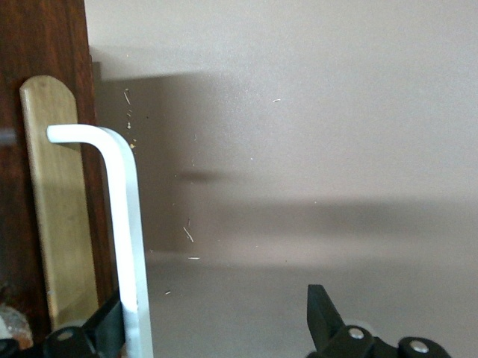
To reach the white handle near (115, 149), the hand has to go left.
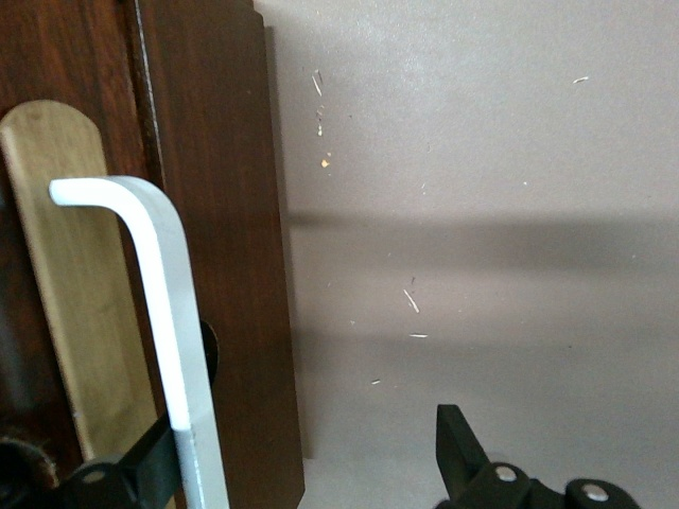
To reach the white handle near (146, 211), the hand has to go left.
